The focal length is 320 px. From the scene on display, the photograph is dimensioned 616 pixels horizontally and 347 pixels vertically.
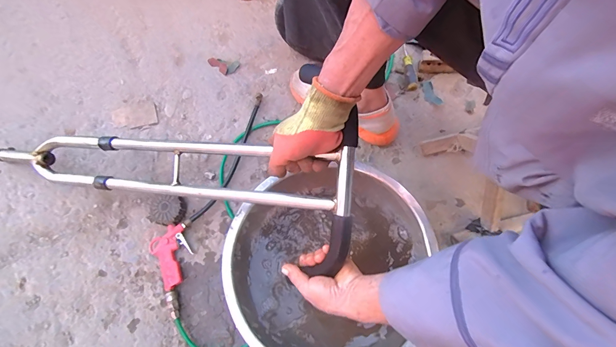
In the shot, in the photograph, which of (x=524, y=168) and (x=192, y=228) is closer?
(x=524, y=168)

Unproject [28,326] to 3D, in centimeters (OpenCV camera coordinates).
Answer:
(-55.0, 30.1, 62.8)

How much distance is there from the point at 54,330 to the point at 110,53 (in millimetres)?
664

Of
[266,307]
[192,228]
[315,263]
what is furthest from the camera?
[192,228]

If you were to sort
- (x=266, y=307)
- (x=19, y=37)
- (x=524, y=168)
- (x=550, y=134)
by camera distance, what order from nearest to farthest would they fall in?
(x=550, y=134)
(x=524, y=168)
(x=266, y=307)
(x=19, y=37)

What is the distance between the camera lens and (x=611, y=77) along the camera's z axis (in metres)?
0.176

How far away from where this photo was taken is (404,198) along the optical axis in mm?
593

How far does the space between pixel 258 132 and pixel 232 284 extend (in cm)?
35.3

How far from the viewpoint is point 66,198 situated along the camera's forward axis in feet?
2.336

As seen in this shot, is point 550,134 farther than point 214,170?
No

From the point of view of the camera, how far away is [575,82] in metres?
0.195

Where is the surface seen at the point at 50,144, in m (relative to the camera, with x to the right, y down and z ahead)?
(-0.537, -0.061, 0.665)

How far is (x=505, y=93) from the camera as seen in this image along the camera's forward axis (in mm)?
262

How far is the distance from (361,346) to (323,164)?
1.072 ft

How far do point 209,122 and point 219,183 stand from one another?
0.518 ft

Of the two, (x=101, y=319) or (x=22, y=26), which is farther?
(x=22, y=26)

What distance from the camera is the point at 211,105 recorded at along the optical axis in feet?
2.565

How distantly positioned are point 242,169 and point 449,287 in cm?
50.8

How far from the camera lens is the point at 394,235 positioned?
0.608m

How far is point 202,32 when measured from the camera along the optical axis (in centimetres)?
86.4

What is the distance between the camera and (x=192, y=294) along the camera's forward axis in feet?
2.096

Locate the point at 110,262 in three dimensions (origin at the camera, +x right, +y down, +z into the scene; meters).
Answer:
(-0.414, 0.185, 0.667)

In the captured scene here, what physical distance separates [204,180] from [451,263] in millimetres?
557
